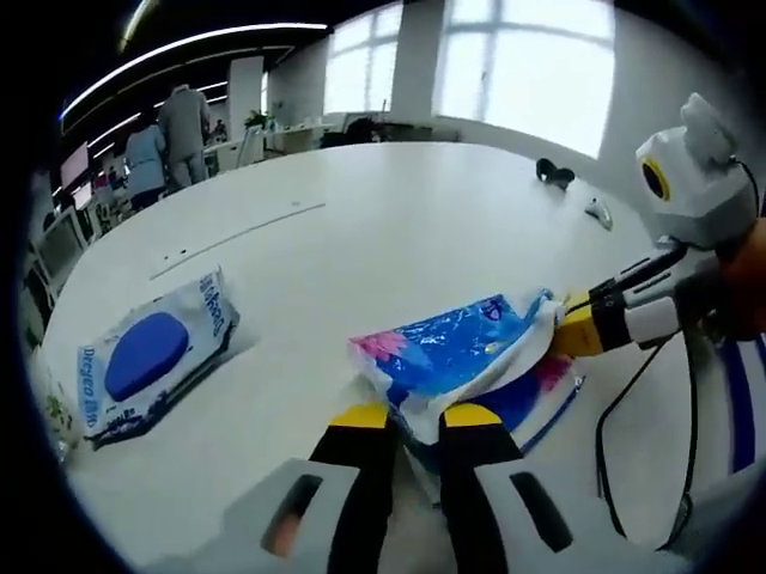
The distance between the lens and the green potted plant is two hundred twenty-three centimetres.
